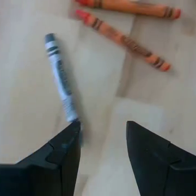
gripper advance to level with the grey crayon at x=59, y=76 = 44 mm.
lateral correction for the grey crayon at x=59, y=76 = 34 mm left.
